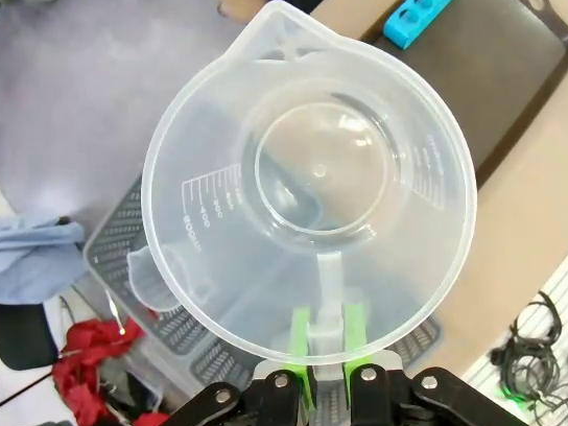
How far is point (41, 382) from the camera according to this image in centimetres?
163.7

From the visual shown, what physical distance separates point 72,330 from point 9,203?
0.850 meters

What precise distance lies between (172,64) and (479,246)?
58.61 inches

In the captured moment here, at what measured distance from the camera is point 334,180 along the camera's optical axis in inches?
7.28

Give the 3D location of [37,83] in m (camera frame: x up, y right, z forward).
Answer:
(0.726, -1.362, 1.699)

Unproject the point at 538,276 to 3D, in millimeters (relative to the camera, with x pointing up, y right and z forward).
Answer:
(-104, 431, 538)

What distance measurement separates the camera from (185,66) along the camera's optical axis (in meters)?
1.562

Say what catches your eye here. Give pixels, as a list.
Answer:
- beaker (314,180)

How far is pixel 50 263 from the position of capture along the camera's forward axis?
1.328 meters

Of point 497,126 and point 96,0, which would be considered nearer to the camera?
point 497,126

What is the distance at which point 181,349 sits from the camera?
1.695 feet

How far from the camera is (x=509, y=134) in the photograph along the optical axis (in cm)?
52.4

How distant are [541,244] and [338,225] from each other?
533 mm

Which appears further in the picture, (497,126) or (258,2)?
(258,2)

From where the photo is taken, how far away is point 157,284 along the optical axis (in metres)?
0.545

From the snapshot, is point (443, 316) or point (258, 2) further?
point (258, 2)

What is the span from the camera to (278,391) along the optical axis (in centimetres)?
9.7

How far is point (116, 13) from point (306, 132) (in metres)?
1.927
